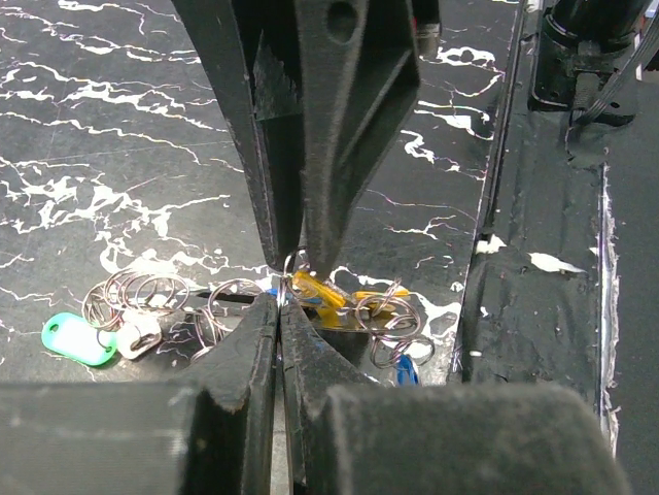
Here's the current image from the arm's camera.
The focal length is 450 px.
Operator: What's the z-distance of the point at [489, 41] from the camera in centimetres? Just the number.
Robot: 38.3
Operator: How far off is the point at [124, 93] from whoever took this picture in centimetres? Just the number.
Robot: 34.7
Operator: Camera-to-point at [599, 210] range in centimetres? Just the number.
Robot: 29.4
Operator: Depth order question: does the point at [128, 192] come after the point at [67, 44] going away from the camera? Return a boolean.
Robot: False
